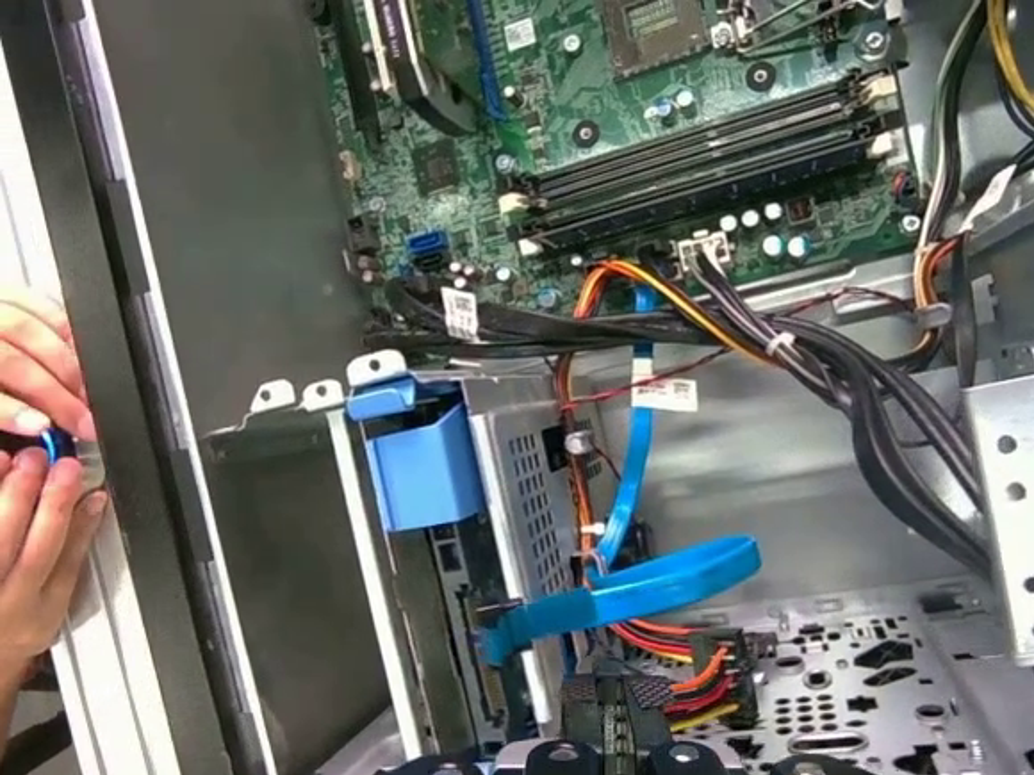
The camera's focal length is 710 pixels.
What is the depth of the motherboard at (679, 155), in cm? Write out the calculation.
True size ≈ 25.0 cm
Edges: (341, 155), (910, 155)
Size in pixels = 910 − 341 = 569 px
Depth = focal length × true size ÷ size in pixels = 710 × 25.0 ÷ 569 = 31.2 cm
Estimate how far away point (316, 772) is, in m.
0.23
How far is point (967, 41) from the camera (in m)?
0.26
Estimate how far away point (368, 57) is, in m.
0.33
